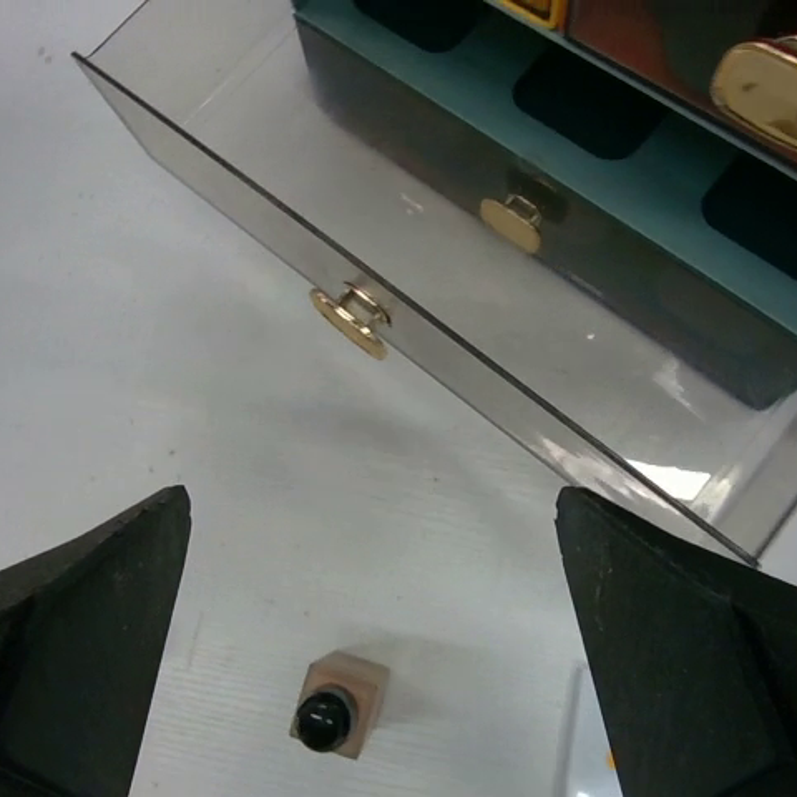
1. Should I advise someone starting from the gold handle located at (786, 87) to search to the left in the image for the gold knob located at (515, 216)?
yes
2. To move the view from the gold knob over to the gold handle, should the camera pan right or left?
right
3. Suppose a depth sensor's output is colored so far things are bright and near things are dark. Which of the gold handle or the gold knob shows up darker?
the gold handle
4. Which side of the photo is the drawer located at (560, 283) on, right or left?
right
